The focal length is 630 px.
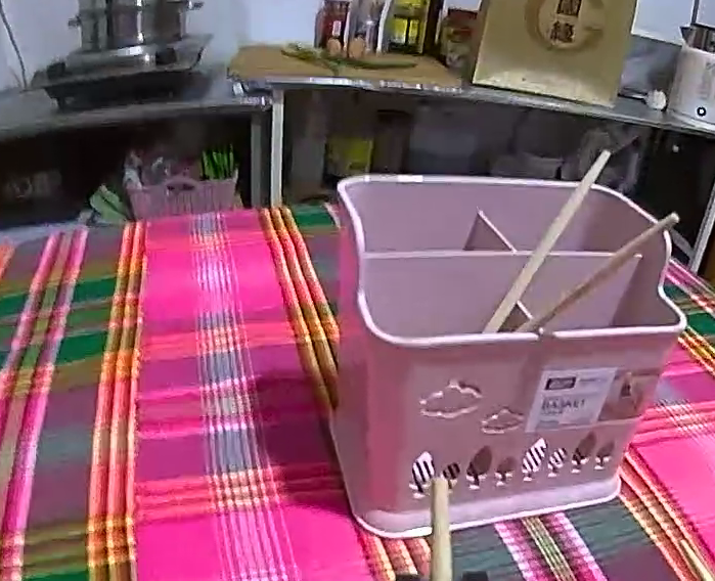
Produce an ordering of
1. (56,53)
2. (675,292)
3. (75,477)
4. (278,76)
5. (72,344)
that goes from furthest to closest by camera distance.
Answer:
(56,53), (278,76), (675,292), (72,344), (75,477)

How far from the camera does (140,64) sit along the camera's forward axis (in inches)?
43.49

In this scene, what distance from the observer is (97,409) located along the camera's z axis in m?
0.348

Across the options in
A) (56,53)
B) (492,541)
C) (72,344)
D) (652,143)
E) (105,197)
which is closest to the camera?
(492,541)

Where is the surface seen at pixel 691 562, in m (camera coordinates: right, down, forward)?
(0.167, 0.131, 0.260)

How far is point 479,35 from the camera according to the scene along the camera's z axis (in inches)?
45.79

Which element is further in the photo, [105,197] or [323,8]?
[323,8]

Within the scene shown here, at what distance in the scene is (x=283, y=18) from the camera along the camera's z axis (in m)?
1.486

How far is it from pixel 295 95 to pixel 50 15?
751mm

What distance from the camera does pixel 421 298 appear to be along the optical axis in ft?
0.888

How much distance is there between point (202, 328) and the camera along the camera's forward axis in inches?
16.80

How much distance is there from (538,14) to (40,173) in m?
1.068

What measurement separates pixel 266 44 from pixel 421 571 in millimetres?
1484

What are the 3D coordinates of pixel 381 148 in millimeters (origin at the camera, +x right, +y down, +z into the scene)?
(52, -355, 1546)

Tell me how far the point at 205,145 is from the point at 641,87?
102.7cm

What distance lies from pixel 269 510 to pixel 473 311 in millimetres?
136

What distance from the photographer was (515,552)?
0.269 m

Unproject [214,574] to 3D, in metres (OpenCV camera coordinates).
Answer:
(-0.067, 0.122, 0.254)

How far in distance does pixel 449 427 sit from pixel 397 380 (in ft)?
0.118

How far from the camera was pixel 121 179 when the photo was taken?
4.114 ft

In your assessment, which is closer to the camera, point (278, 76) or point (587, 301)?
point (587, 301)

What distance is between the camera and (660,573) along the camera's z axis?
25.7 cm

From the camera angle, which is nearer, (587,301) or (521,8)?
(587,301)
